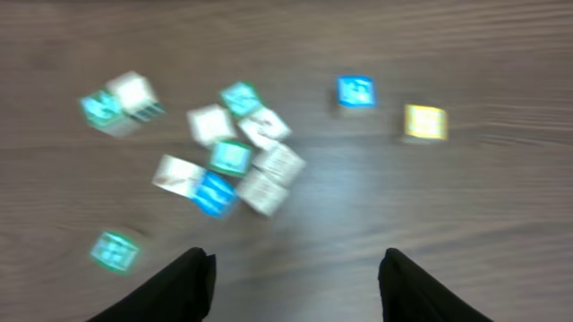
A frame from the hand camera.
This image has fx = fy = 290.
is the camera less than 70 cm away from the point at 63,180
yep
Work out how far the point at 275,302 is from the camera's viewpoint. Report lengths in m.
0.275
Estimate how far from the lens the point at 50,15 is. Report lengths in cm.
31.8
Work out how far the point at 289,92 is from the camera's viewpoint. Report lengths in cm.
30.7
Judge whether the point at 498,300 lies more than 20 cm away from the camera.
yep
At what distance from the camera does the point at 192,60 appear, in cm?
31.2
